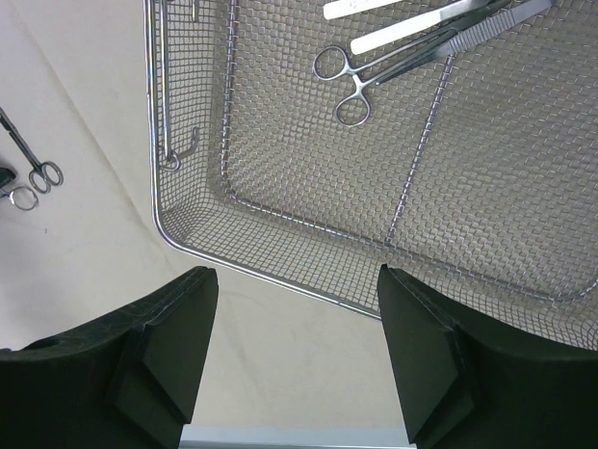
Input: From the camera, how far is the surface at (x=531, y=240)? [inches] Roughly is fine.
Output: It's about 11 in away.
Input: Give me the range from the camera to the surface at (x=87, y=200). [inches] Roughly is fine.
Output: Roughly 16 in.
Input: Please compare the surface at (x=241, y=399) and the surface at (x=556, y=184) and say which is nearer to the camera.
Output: Looks like the surface at (x=556, y=184).
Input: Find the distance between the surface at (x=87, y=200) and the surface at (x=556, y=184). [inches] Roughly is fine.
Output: About 17 in.
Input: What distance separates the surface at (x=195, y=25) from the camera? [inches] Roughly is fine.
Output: The surface at (x=195, y=25) sits about 10 in away.
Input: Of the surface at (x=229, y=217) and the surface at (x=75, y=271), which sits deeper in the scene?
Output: The more distant is the surface at (x=75, y=271).
